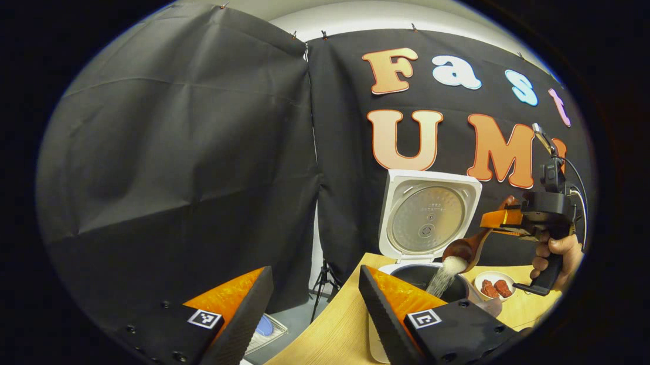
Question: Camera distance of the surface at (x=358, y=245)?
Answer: 100.0 centimeters.

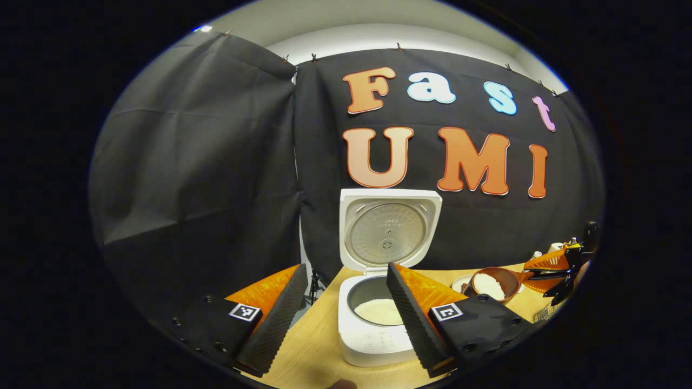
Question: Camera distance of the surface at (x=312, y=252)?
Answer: 101.8 centimeters.

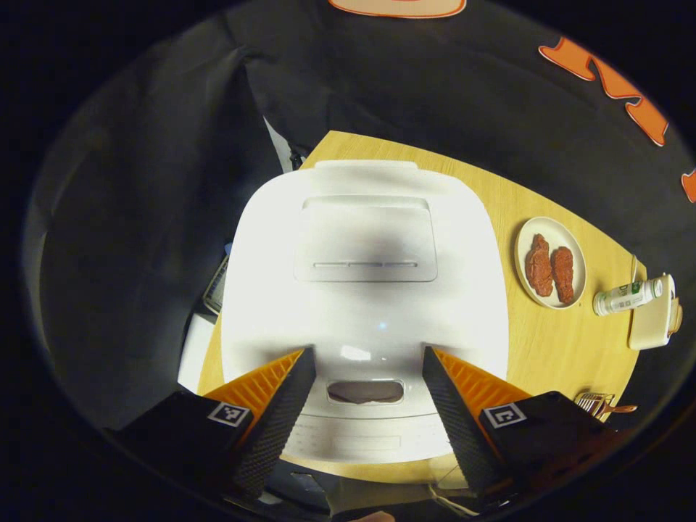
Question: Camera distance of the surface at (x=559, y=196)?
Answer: 39.1 centimeters.

